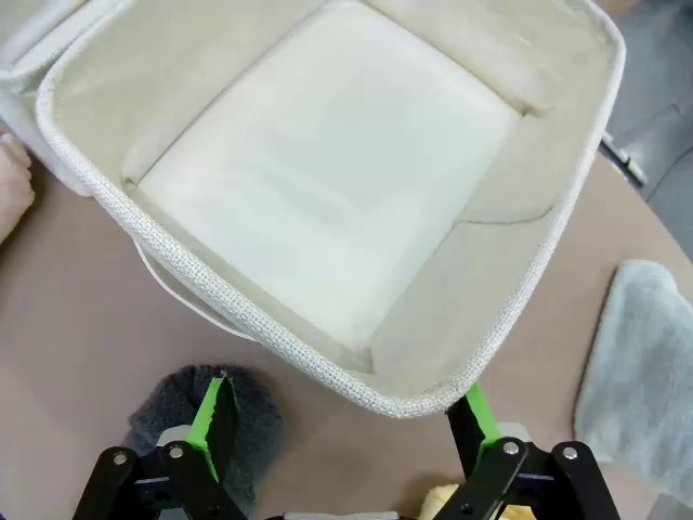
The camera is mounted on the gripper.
Operator: How far from the camera would you say the surface at 396,455 is? Answer in a sentence.
Robot: From the lens, the surface at 396,455 is about 245 millimetres away.
Operator: Find the depth of the grey-green folded towel at 639,359. Answer in a sentence.
Robot: The estimated depth of the grey-green folded towel at 639,359 from the camera is 232 millimetres.
Operator: Give the 3D distance separating the grey-green folded towel at 639,359 and the surface at 309,397. Answer in a sentence.
Robot: The distance of the grey-green folded towel at 639,359 from the surface at 309,397 is about 244 millimetres.
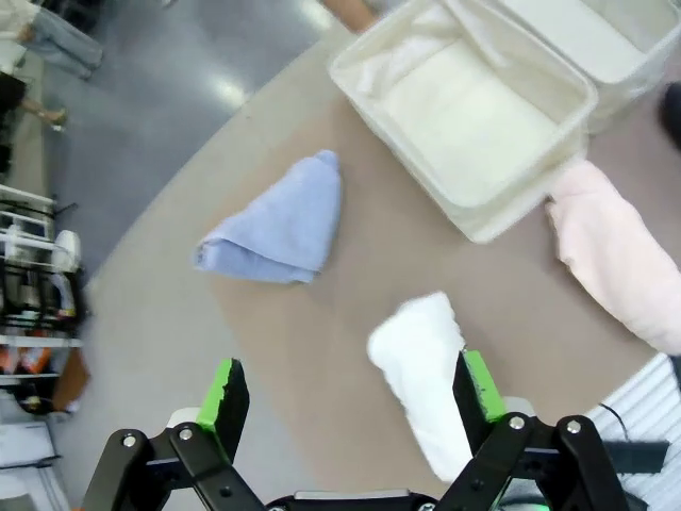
Operator: How far from the camera would you say the white roll at 426,373 is? Answer in a sentence.
Robot: From the lens, the white roll at 426,373 is about 424 millimetres away.
Operator: Find the depth of the blue triangle at 279,224. Answer in a sentence.
Robot: The estimated depth of the blue triangle at 279,224 from the camera is 488 millimetres.
Operator: Give the 3D distance separating the surface at 52,348 and the white roll at 426,373. Answer in a sentence.
Robot: The distance of the surface at 52,348 from the white roll at 426,373 is about 3121 millimetres.
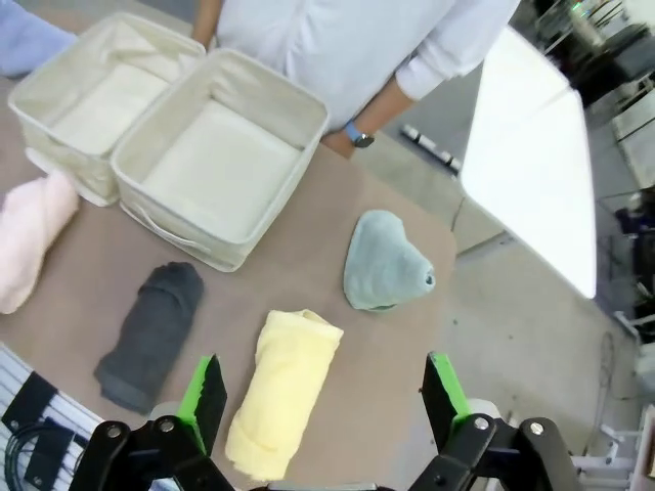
Operator: How far from the camera would you say the grey-green triangle at 384,264 is? Answer in a sentence.
Robot: From the lens, the grey-green triangle at 384,264 is about 515 millimetres away.
Operator: Find the depth of the yellow roll at 281,389. Answer in a sentence.
Robot: The estimated depth of the yellow roll at 281,389 from the camera is 455 millimetres.
Operator: Give the 3D distance separating the grey-green triangle at 384,264 and the surface at 434,233. Answer in a sentence.
Robot: The distance of the grey-green triangle at 384,264 from the surface at 434,233 is about 255 millimetres.
